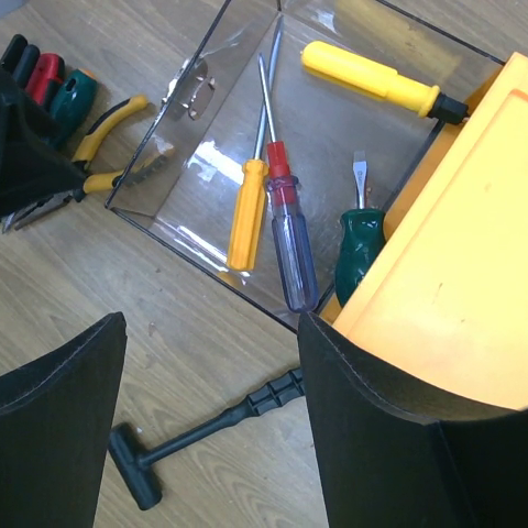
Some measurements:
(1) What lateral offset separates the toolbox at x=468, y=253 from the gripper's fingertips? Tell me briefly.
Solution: Looks like 115 mm to the right.
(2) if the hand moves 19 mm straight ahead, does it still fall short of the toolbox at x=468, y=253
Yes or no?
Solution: yes
